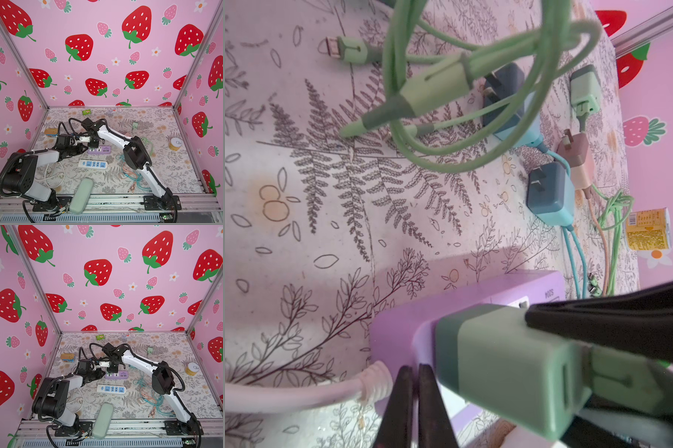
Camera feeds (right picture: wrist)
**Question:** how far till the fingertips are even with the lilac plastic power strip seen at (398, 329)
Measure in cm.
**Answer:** 1.6 centimetres

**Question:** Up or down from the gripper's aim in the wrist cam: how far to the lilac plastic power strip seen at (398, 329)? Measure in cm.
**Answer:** up: 0.8 centimetres

